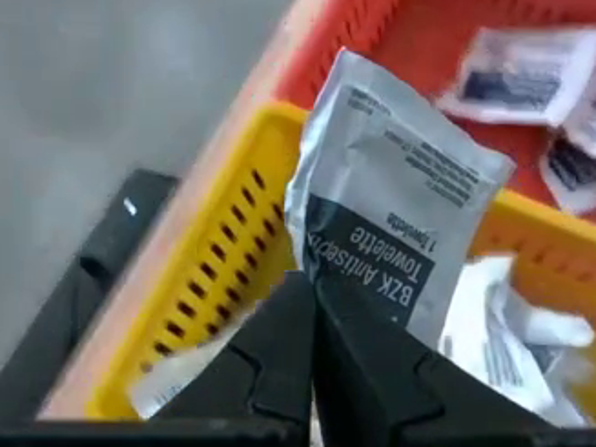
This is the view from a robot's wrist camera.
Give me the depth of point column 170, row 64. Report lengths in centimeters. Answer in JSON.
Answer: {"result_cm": 128}
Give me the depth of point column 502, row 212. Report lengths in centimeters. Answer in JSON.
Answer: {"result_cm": 17}
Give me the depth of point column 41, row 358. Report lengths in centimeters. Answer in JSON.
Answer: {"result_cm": 56}
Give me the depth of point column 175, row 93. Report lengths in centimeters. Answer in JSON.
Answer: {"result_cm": 125}
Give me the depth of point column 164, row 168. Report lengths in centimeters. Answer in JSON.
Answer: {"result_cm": 118}
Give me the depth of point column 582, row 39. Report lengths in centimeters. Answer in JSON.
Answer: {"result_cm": 23}
